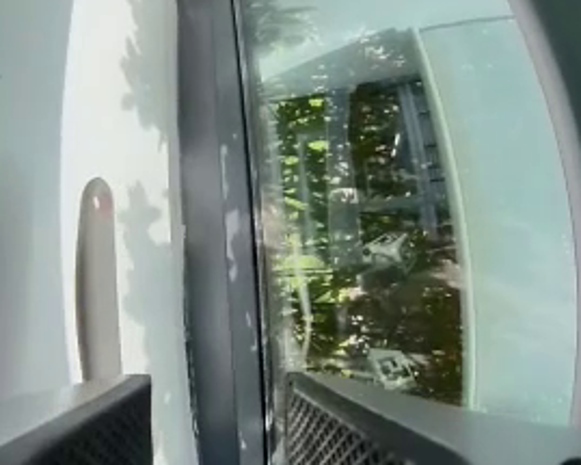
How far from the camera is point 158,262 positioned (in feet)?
0.887

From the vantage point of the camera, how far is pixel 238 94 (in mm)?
374

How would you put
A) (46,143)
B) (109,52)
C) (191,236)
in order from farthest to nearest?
(191,236) > (109,52) > (46,143)

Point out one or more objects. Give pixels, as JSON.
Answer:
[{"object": "handle", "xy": [96, 277]}]

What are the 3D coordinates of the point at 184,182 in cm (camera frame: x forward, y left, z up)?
(31.2, 10.5, 5.0)

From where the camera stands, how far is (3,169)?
132 mm

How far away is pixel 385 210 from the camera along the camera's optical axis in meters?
0.390

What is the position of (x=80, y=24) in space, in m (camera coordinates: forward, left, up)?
(0.190, 0.154, 0.162)

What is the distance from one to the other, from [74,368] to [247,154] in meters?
0.288

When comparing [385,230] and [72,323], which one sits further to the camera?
[385,230]

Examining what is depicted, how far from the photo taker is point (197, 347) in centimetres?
29.6

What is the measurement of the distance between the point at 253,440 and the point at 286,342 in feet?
0.374

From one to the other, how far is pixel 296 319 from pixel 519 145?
1.152 ft

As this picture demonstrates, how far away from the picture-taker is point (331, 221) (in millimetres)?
393

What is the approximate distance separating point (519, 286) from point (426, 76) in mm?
287

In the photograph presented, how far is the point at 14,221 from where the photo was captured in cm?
13.8

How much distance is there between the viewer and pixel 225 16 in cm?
36.7

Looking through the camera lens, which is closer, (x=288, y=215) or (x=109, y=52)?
(x=109, y=52)
